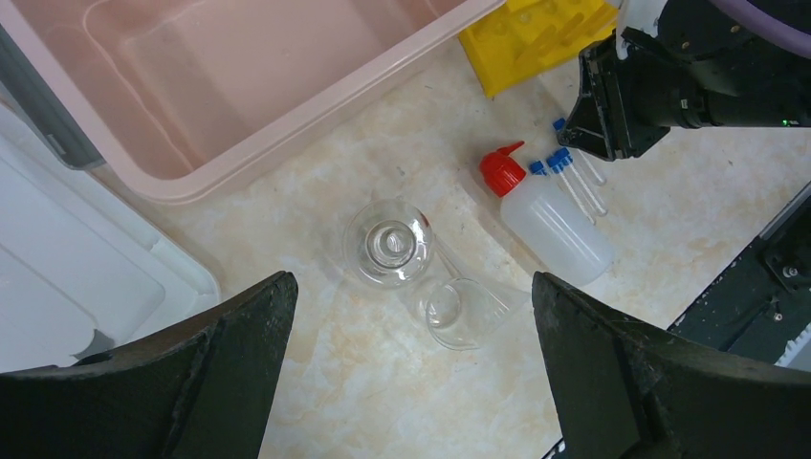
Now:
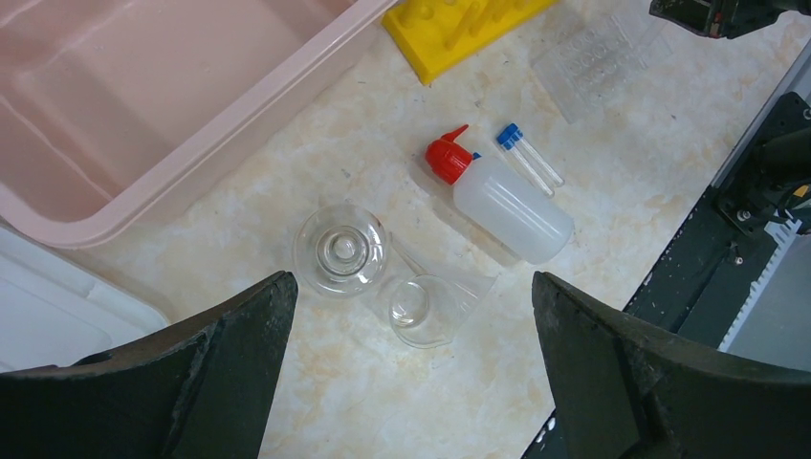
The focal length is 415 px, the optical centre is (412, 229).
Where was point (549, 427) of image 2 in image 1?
[559, 449]
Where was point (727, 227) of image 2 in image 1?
[770, 281]
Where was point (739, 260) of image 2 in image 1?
[778, 316]
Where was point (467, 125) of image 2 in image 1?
[523, 142]
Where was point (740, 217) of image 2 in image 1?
[786, 273]
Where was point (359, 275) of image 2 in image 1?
[399, 271]
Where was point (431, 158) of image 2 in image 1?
[485, 169]
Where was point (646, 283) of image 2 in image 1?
[677, 323]
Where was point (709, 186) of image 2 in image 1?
[757, 237]
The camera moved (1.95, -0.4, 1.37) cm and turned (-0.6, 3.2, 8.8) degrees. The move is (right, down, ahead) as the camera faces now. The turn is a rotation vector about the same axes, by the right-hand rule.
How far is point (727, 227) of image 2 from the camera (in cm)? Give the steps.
In image 1: (770, 281)
Lens distortion: small
With the camera's turn undone = (770, 281) rotated by (0.6, -3.2, -8.8) degrees = (734, 223)
Shift in x = 734 − 727 = 7 px, too small to triangulate
Depth ≈ 47.6 cm
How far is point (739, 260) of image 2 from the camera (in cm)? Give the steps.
In image 1: (778, 316)
Lens distortion: small
With the camera's turn undone = (778, 316) rotated by (0.6, -3.2, -8.8) degrees = (746, 255)
Shift in x = 746 − 739 = 7 px, too small to triangulate
Depth ≈ 47.0 cm
